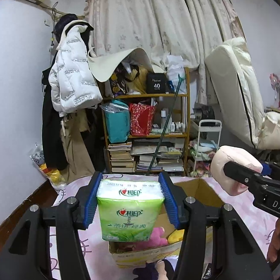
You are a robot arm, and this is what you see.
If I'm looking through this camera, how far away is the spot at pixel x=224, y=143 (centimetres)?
Around 131.2 centimetres.
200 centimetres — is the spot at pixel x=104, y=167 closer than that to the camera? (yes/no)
Yes
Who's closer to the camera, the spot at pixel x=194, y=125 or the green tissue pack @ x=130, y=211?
The green tissue pack @ x=130, y=211 is the nearer one.
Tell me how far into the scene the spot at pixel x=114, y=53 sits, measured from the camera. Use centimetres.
Its depth is about 87.5 centimetres.
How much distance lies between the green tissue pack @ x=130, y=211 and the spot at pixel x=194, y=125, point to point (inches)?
About 38.9 inches.
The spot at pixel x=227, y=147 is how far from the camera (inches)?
It's 6.1 inches away.
